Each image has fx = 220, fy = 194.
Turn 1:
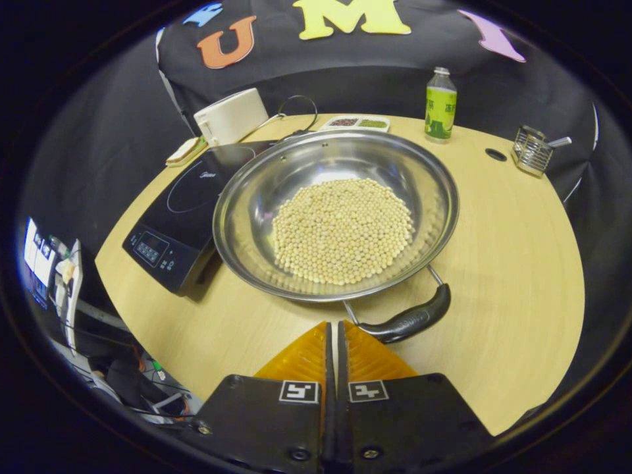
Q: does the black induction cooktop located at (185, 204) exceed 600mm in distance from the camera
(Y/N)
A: N
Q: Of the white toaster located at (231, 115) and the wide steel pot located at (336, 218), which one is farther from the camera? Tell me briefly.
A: That's the white toaster.
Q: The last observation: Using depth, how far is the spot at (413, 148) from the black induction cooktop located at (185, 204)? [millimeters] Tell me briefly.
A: 370mm
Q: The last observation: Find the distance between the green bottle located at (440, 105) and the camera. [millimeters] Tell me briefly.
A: The depth is 284mm.
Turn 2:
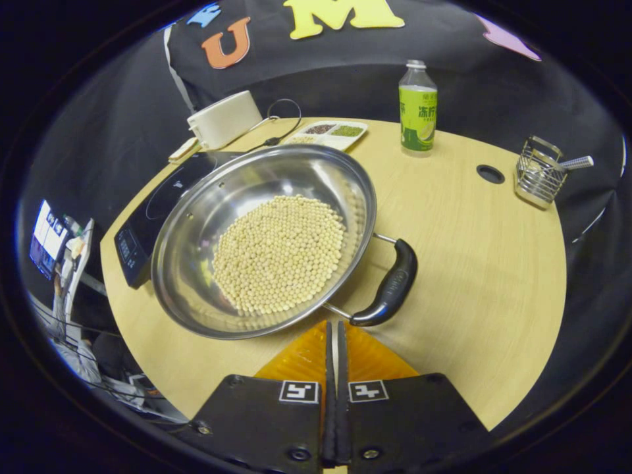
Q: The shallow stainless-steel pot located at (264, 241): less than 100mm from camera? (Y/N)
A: N
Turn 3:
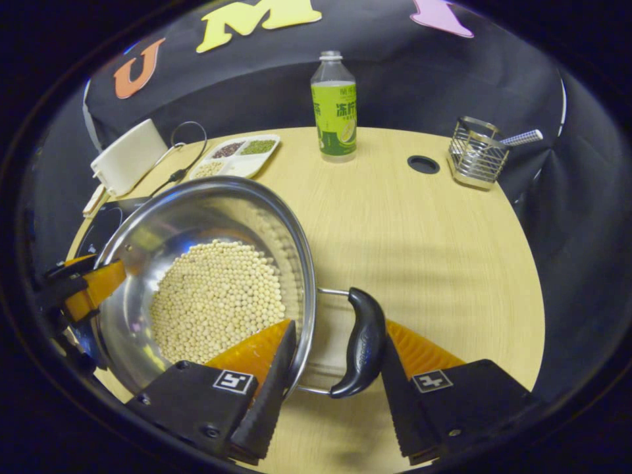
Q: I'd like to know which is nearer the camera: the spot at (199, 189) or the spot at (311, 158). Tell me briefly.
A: The nearer one is the spot at (199, 189).
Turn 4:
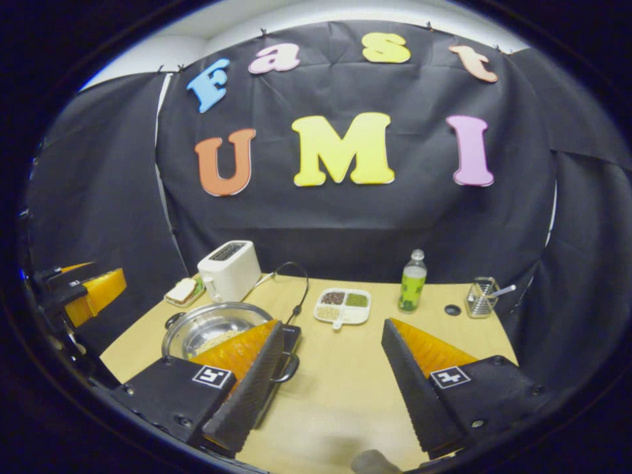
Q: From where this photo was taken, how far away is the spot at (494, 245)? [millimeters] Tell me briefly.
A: I'd estimate 628mm.
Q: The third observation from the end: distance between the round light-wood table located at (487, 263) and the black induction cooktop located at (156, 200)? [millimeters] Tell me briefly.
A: Somewhere around 615mm.
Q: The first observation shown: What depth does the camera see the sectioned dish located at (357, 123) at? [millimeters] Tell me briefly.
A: That's 453mm.
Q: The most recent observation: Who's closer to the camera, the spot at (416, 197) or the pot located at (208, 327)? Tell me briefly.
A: Looks like the pot located at (208, 327).
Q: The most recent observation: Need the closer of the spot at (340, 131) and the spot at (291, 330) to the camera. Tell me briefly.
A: It looks like the spot at (291, 330) is nearer.
